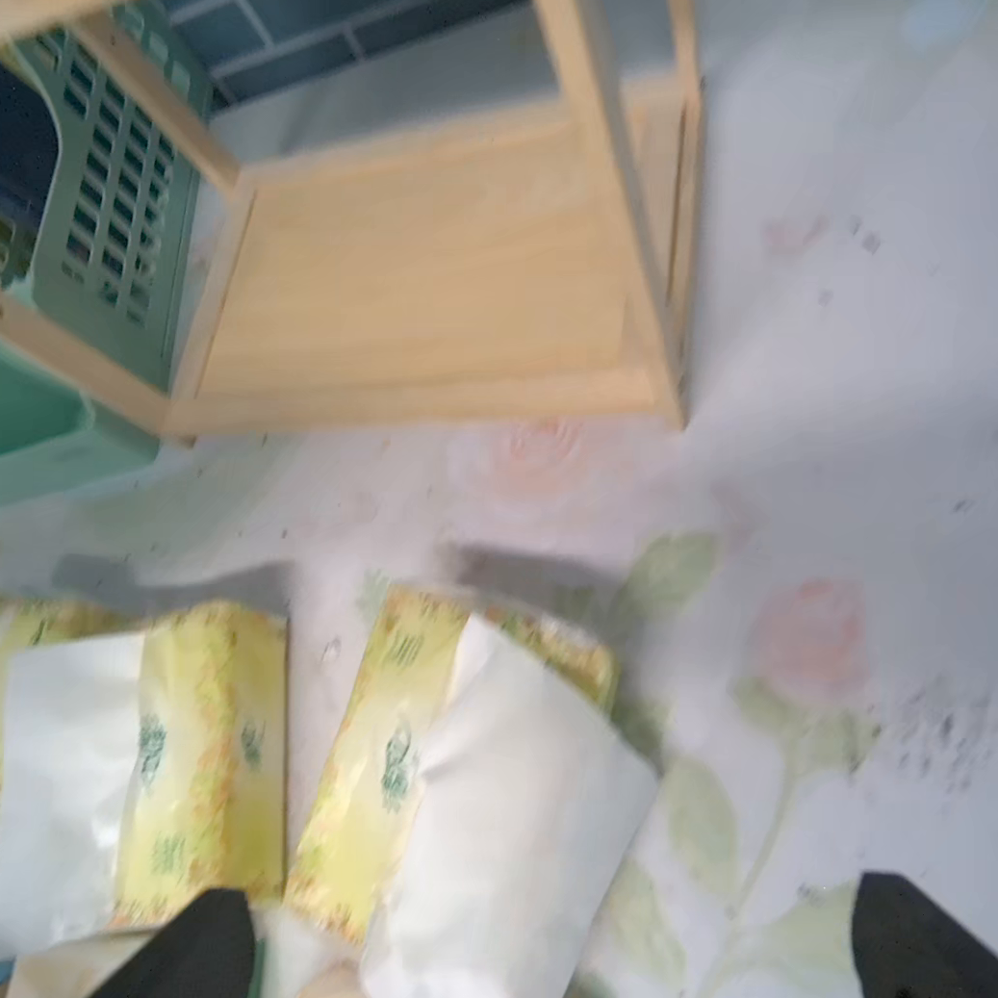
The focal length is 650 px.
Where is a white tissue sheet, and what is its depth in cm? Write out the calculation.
Position in the image: (535, 801)
Edges: (413, 824), (602, 898)
Span in the image = √((602 - 413)² + (898 - 824)²) = 203 px
Actual span ≈ 7.2 cm
Depth = focal length · actual span / span in the image = 650 · 7.2 / 203 = 23.1 cm
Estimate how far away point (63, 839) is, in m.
0.272
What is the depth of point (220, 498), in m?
0.385
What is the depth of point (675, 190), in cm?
31.5
